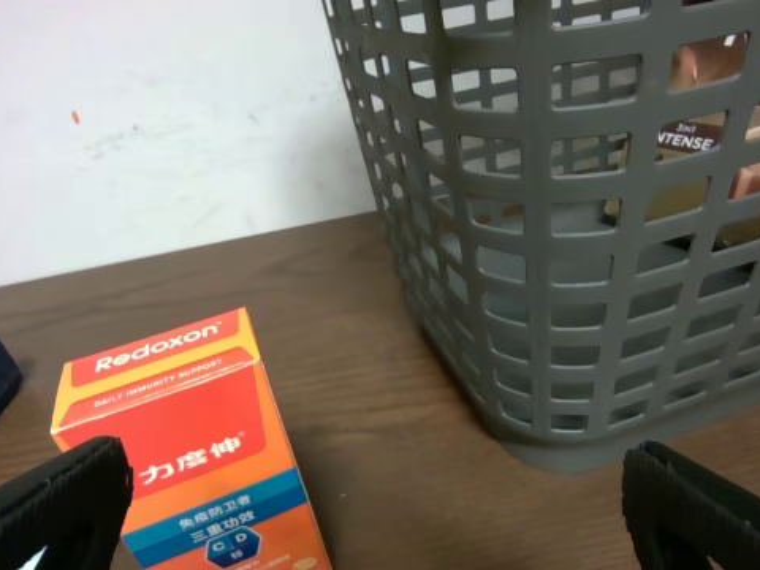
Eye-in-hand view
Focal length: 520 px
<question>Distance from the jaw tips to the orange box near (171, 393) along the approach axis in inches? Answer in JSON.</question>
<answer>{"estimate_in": 2.5}</answer>
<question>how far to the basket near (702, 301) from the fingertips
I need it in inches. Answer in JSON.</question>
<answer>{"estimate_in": 7.4}</answer>
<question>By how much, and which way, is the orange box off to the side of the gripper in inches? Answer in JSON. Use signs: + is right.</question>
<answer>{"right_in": -2.6}</answer>
